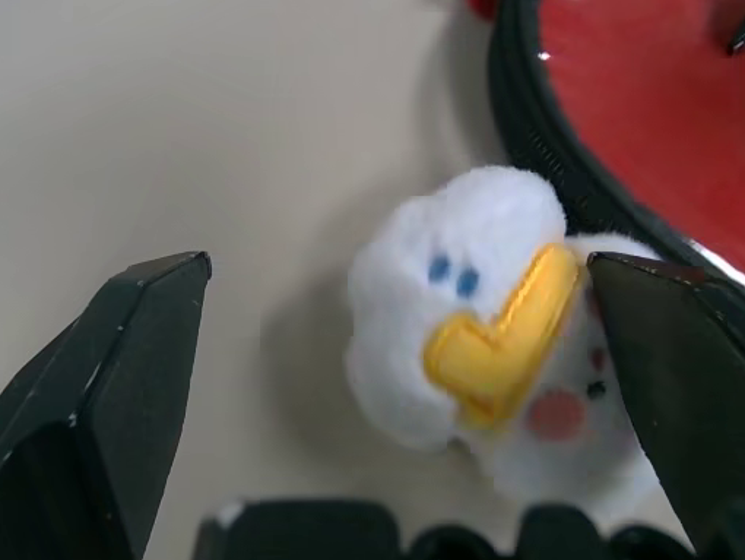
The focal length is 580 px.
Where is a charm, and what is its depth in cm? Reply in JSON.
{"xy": [485, 309], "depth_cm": 9.9}
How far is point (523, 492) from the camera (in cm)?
10.1
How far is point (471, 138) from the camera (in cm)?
15.6
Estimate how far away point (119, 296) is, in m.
0.074
